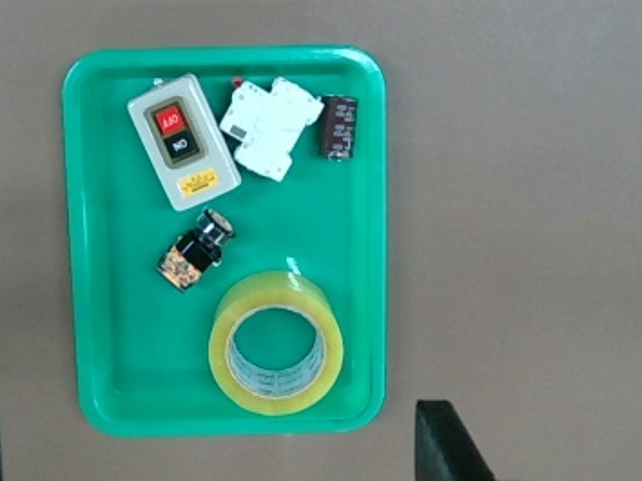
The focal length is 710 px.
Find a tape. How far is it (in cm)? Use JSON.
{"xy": [260, 389], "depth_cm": 59.6}
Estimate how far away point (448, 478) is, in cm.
12.1
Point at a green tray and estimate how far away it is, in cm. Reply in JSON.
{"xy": [147, 383], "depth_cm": 63.4}
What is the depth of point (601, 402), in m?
0.64
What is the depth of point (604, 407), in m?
0.64
